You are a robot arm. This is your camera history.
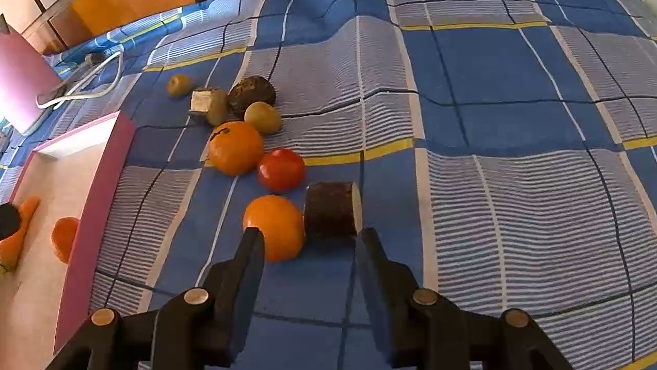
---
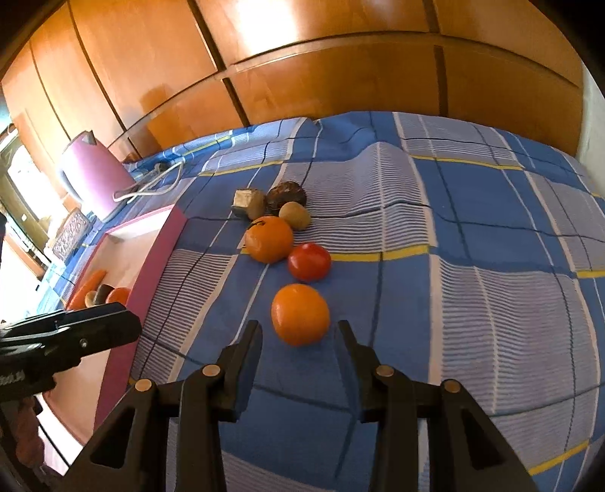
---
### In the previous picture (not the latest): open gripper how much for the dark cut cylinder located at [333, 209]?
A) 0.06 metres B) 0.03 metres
B

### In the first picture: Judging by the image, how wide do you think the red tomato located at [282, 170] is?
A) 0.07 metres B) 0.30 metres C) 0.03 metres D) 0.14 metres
C

